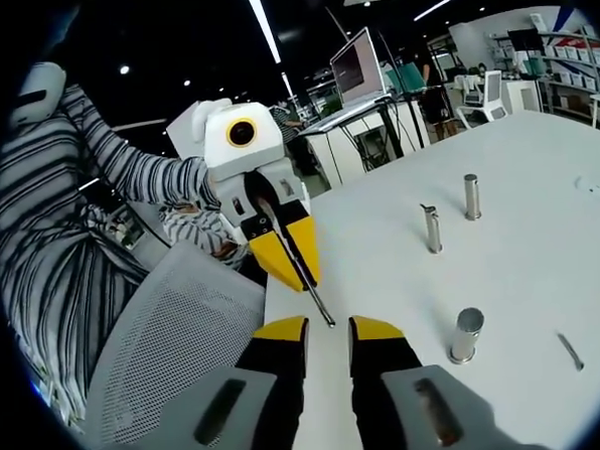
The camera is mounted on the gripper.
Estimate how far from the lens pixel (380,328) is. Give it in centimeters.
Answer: 8.5 cm
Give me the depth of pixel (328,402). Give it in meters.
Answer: 0.145 m
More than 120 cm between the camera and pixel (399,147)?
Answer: no
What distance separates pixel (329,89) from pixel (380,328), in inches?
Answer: 199.3 in
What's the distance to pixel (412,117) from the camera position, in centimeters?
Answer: 149.5 cm
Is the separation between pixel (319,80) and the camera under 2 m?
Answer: no
